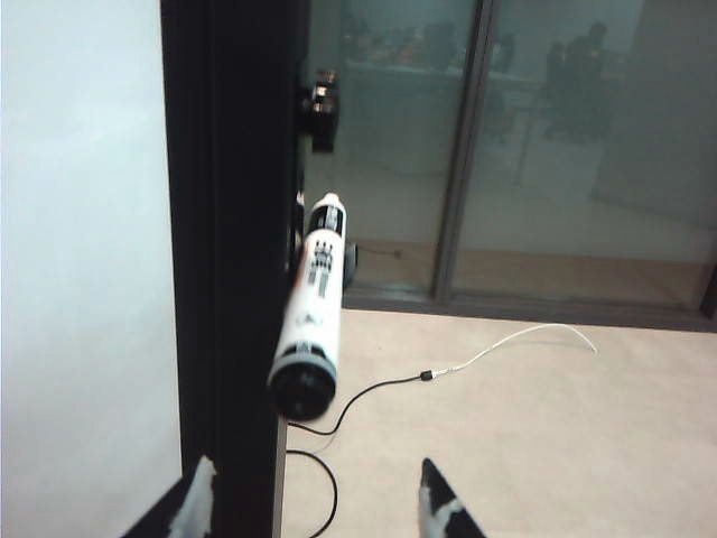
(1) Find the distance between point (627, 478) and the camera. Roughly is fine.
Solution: 131 centimetres
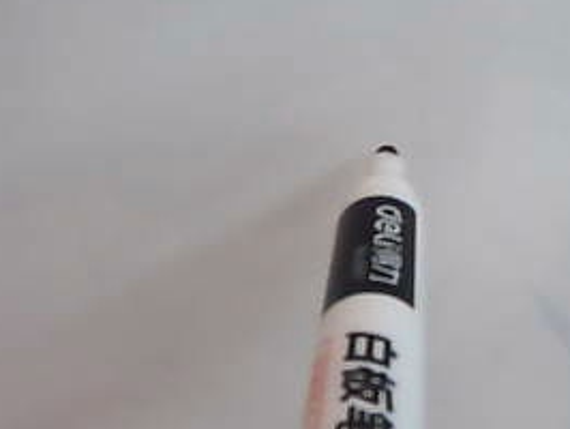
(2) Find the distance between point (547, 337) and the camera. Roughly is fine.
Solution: 20 centimetres
